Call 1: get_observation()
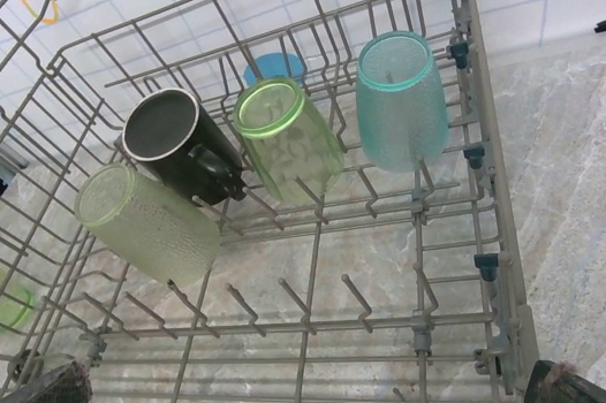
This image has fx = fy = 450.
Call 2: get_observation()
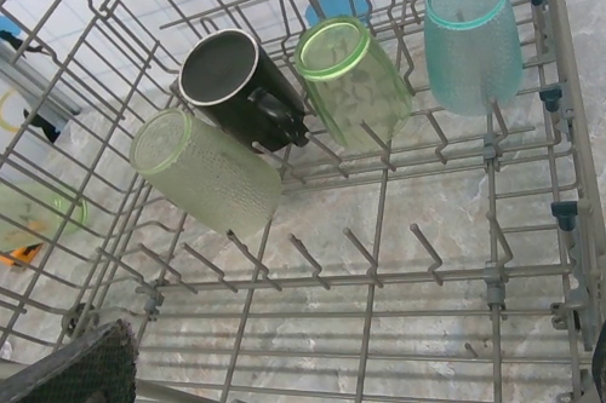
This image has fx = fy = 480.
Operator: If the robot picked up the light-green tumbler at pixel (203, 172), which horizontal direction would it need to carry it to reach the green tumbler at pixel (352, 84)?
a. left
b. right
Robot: b
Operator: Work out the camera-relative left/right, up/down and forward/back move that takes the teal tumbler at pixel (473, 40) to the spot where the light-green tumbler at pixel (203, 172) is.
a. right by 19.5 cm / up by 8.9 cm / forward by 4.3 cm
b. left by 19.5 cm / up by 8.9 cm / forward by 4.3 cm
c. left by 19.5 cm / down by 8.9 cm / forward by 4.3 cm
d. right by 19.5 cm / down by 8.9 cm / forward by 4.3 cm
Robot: c
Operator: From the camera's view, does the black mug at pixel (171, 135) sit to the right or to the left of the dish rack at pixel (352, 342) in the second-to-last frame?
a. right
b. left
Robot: b
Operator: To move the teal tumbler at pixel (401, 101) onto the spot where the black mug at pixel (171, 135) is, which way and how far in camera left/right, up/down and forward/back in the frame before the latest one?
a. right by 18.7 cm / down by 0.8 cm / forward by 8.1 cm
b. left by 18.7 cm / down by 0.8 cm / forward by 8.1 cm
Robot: b
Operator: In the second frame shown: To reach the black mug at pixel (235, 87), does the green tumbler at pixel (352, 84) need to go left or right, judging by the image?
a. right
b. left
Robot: b
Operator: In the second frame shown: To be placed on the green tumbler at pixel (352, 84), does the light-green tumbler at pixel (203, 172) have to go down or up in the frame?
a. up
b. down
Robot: a
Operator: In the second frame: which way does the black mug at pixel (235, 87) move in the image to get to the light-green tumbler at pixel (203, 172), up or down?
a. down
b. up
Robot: a
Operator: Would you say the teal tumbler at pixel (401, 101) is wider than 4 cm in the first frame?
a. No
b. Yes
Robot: b
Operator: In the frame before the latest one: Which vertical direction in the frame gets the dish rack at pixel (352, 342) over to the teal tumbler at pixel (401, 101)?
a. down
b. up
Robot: b
